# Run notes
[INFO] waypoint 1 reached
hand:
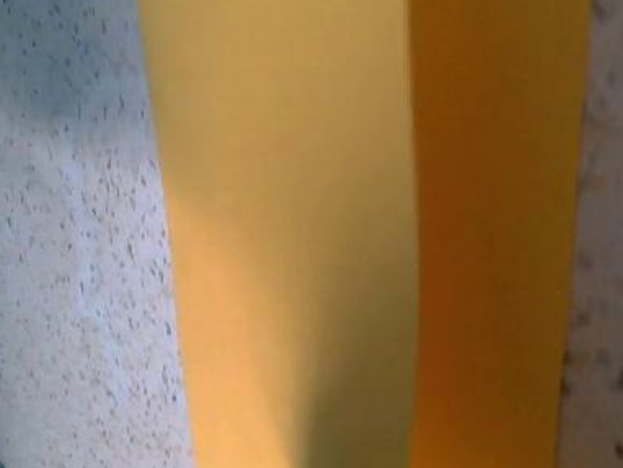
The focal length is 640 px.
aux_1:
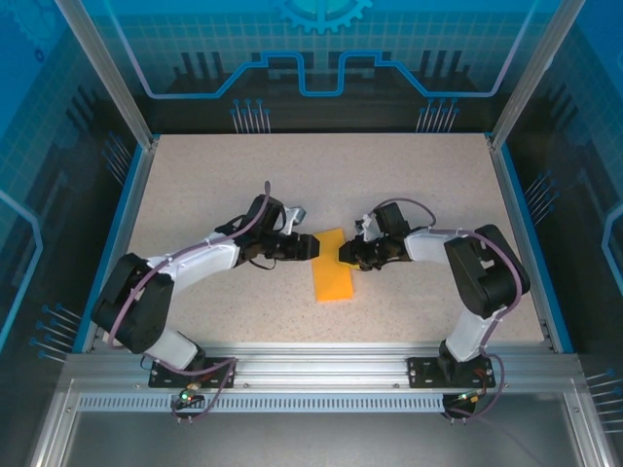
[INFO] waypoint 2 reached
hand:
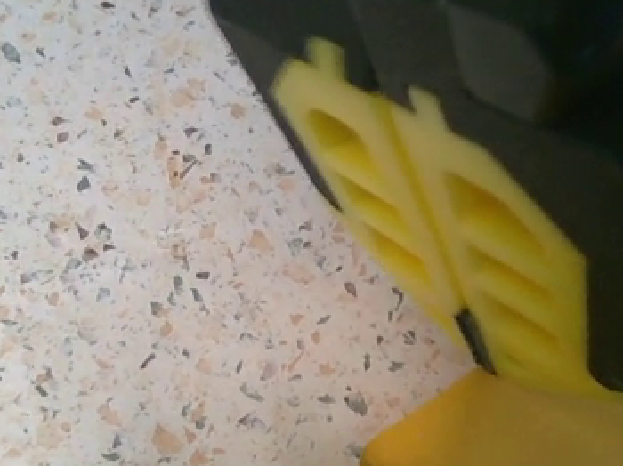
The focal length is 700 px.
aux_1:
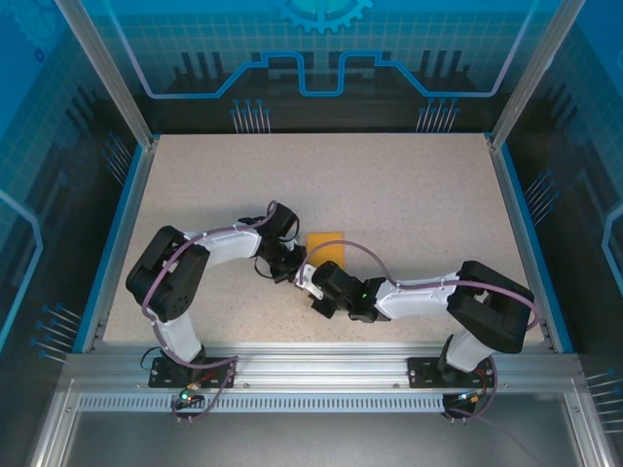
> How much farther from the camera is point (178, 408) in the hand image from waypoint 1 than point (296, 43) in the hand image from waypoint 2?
11.0 cm.
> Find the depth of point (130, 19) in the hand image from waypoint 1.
About 15.0 cm.
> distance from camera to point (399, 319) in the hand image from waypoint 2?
About 12.7 cm.
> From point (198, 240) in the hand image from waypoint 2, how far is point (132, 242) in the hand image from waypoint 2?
About 1.2 cm.
